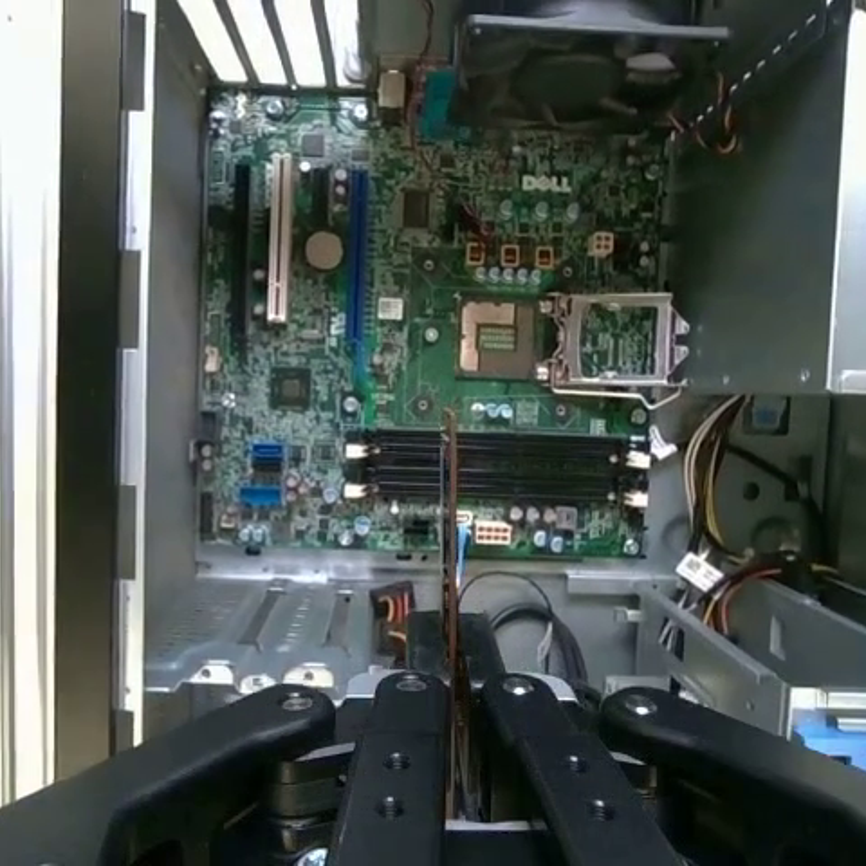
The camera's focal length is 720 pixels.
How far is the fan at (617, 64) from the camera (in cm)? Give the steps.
True span ≈ 9.3 cm
Endpoints: (457, 64), (709, 64)
Span in the image = 709 - 457 = 252 px
Depth = focal length × true span / span in the image = 720 × 9.3 / 252 = 26.6 cm
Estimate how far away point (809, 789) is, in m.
0.08
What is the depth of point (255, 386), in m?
0.39
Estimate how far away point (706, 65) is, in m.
0.26
